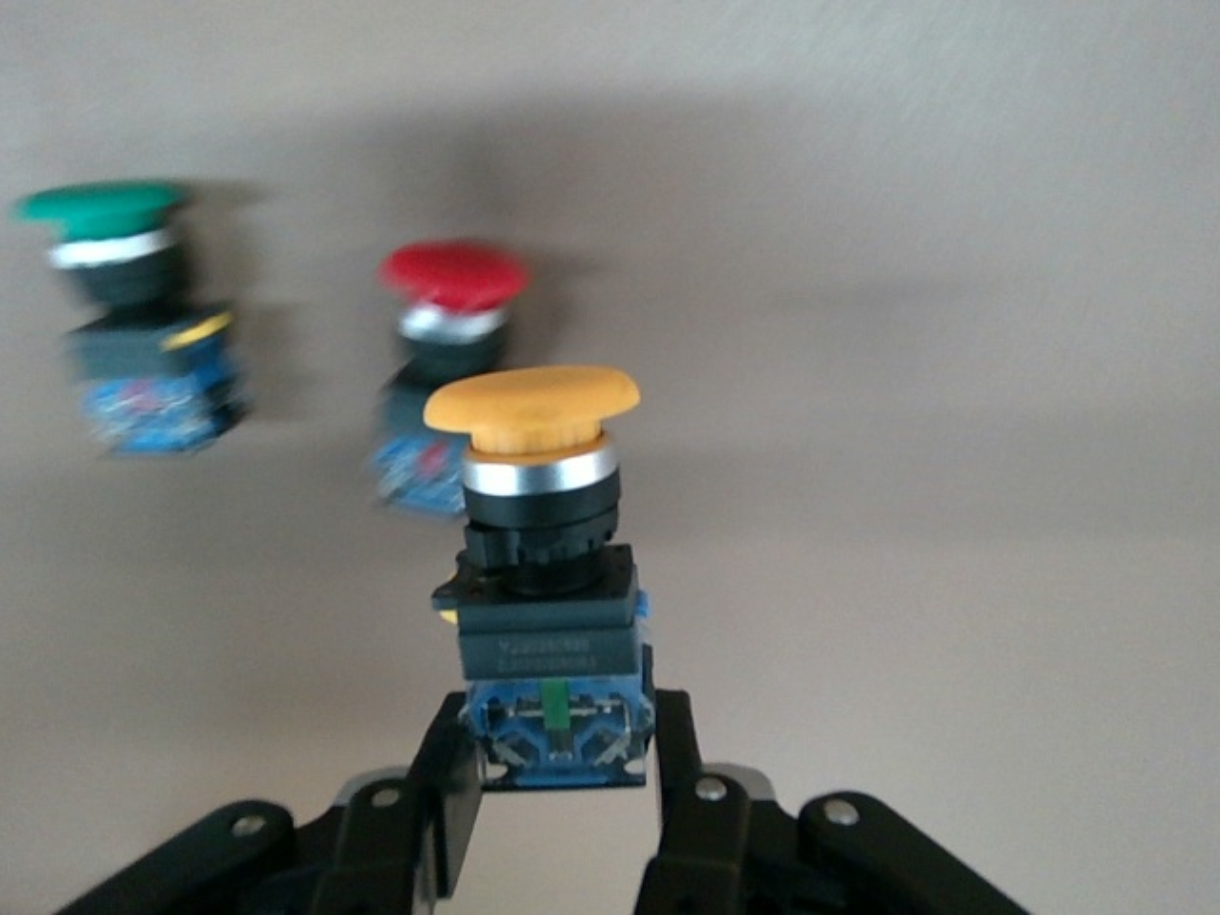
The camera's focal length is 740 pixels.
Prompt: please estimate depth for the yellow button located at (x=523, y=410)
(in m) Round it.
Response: ~0.13m

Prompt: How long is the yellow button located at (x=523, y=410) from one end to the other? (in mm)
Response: ~40mm

